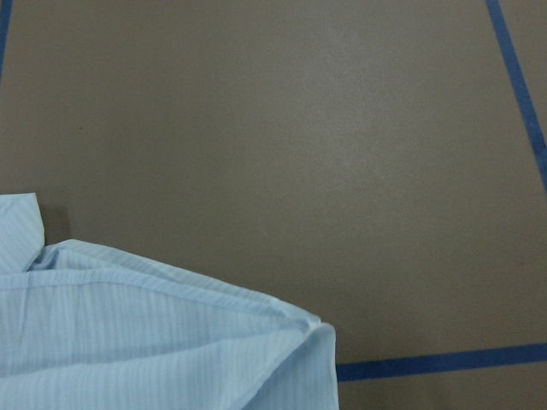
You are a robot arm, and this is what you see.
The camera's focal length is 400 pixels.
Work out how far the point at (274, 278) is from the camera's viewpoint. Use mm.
Approximately 255 mm.
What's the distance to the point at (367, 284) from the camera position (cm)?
It's 25.0 cm away.
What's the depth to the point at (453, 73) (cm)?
That's 29.3 cm.
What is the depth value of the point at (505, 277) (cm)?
24.6 cm from the camera.
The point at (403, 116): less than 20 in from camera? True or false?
true
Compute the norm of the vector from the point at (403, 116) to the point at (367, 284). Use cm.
I'd say 12.3 cm.
